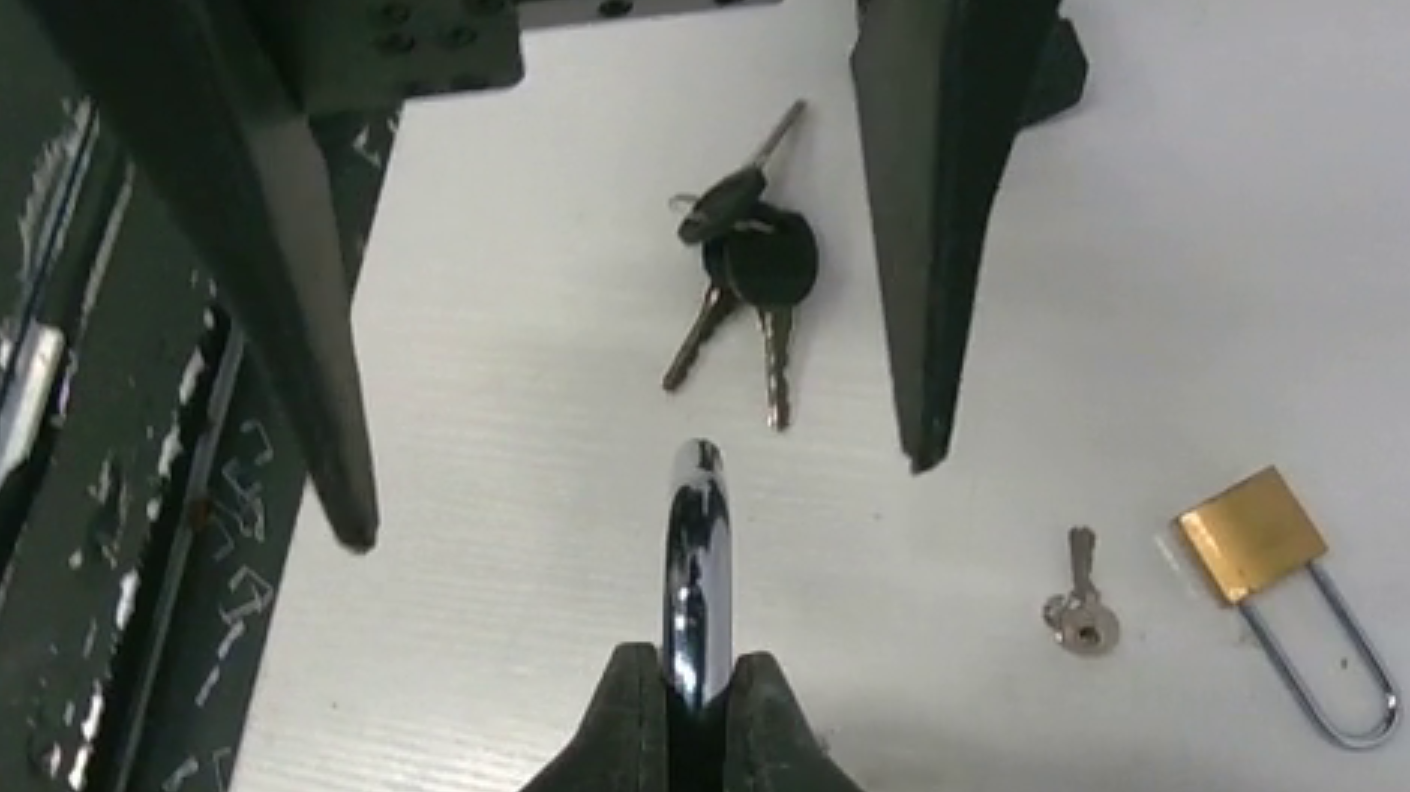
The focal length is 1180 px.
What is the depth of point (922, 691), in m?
0.31
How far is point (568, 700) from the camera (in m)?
0.32
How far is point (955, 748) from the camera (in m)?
0.30
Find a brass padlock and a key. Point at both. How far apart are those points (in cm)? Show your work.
Brass padlock: at (1249, 535), depth ≈ 29.7 cm
Key: at (1081, 625), depth ≈ 30.5 cm
Offset in the image plane ≈ 4.7 cm
Depth offset = 30.5 - 29.7 = 0.8 cm
Distance = √(offset in the image plane² + depth offset²) = √(4.7² + 0.8²) = 4.8 cm
